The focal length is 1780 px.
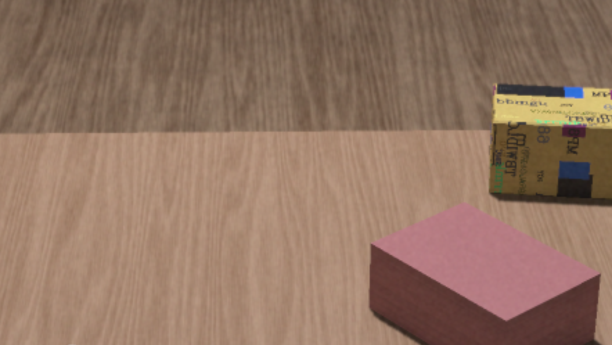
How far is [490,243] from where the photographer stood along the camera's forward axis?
708 millimetres

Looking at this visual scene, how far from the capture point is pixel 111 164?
83.0 cm

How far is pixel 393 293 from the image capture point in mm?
705

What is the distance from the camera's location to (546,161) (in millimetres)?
797

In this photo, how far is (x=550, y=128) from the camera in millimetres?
789

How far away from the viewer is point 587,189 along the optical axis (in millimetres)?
801

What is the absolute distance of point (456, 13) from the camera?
2.819 meters
